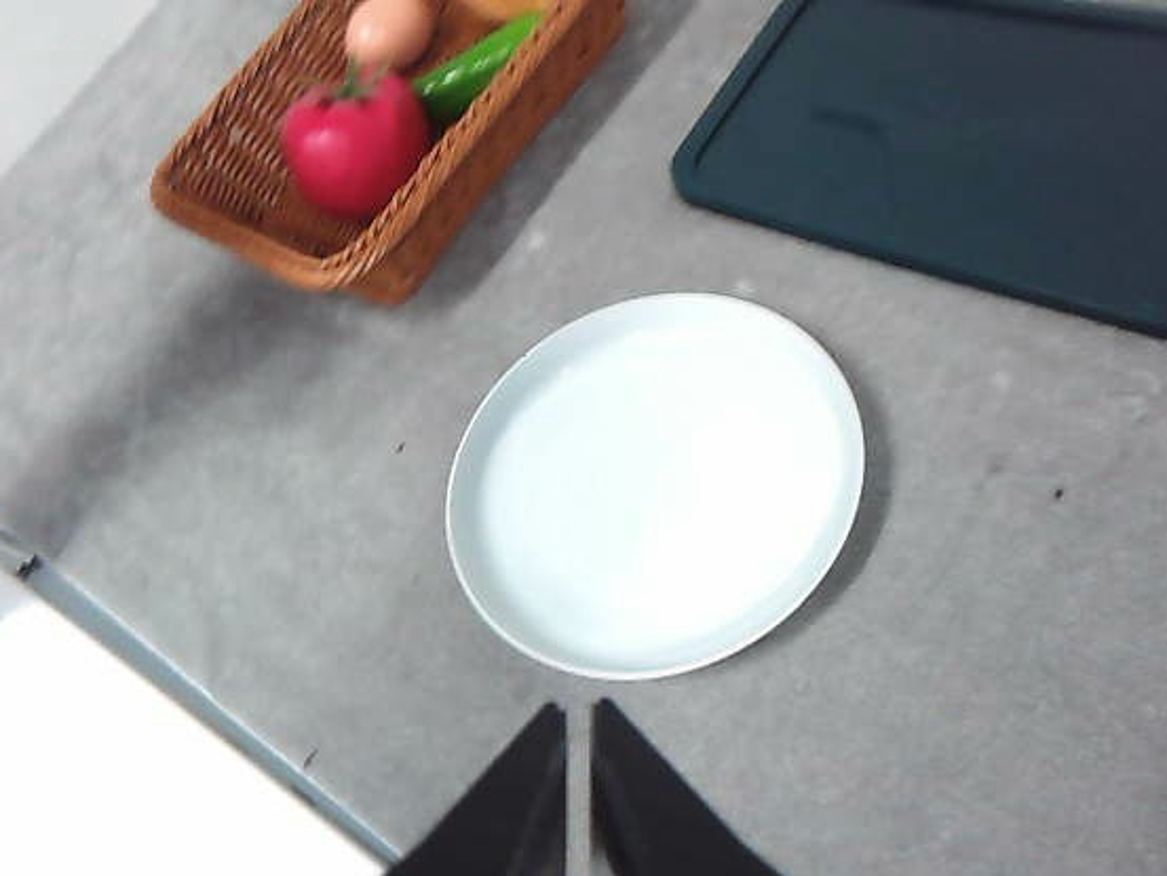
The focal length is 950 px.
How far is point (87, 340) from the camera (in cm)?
61.7
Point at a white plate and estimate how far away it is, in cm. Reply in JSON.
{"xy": [655, 482], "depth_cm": 42.3}
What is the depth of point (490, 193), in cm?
54.5
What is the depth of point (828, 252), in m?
0.449
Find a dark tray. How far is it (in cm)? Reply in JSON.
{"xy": [980, 157], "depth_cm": 43.7}
